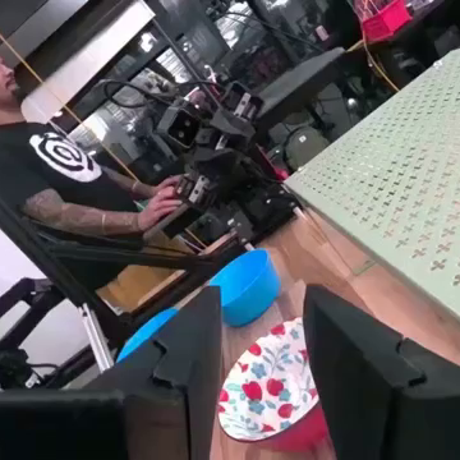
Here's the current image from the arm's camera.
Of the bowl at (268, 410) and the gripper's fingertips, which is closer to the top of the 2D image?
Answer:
the gripper's fingertips
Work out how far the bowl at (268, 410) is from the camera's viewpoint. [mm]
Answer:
357 mm
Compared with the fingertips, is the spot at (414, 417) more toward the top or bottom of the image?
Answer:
bottom
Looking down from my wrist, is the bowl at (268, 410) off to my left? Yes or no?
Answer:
no
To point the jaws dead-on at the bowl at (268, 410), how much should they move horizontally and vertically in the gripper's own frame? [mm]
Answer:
right by 25 mm; down by 214 mm
